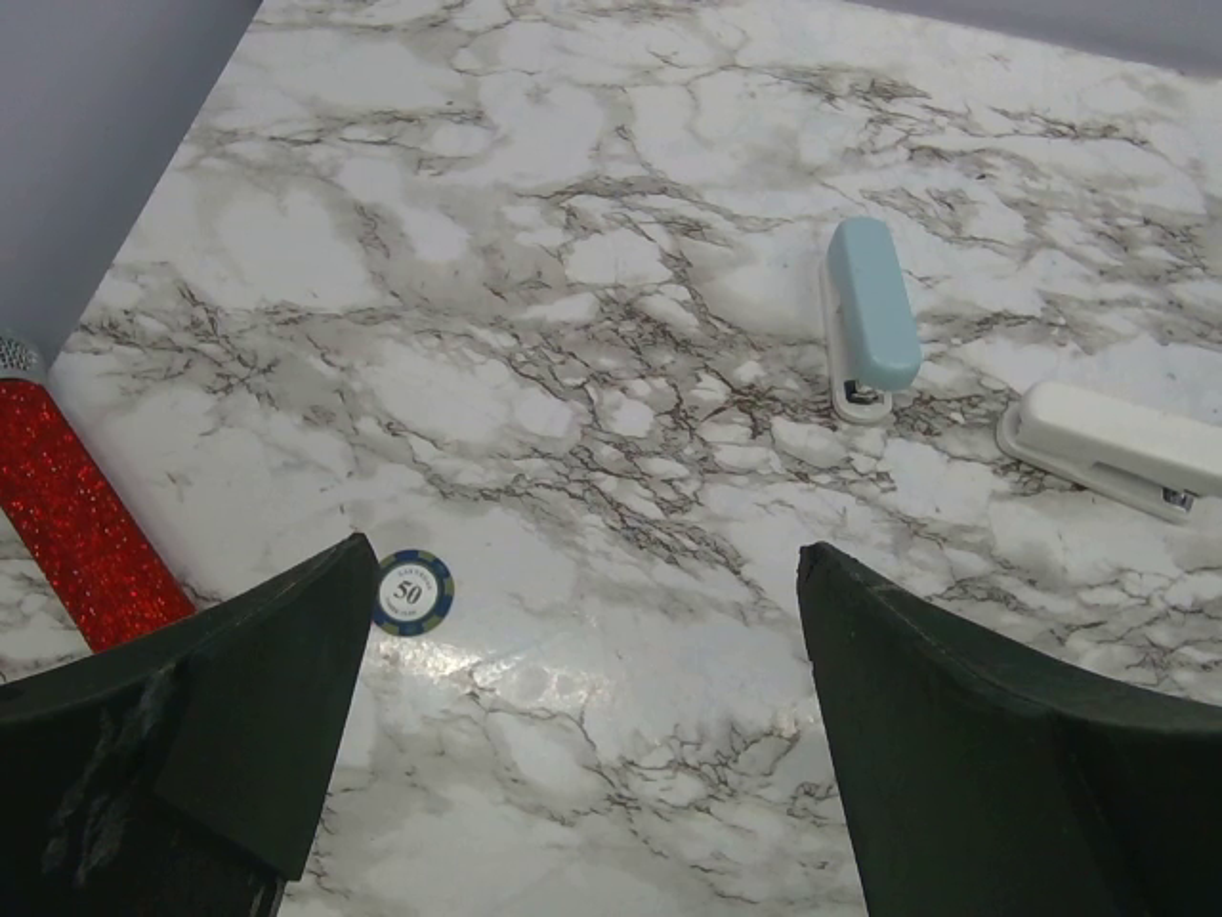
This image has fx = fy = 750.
Operator: How far apart, point to point, are the blue stapler at [869, 316] and the white stapler at [1117, 449]?
Robot: Approximately 12.9 centimetres.
Operator: Could you estimate how far the poker chip at [413, 591] is from the camera?
Robot: Approximately 34.1 centimetres.
Operator: how long the blue stapler at [869, 316] is?
Robot: Approximately 10.7 centimetres.
Operator: how far apart the red cylinder at [77, 535] and the poker chip at [413, 591]
Robot: Approximately 14.0 centimetres.
